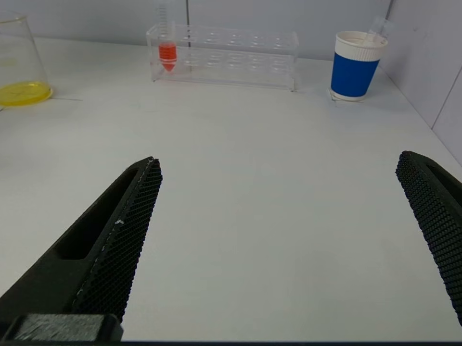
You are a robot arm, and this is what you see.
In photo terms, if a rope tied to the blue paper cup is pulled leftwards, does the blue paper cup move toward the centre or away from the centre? toward the centre
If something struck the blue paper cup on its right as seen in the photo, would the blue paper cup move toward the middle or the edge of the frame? the middle
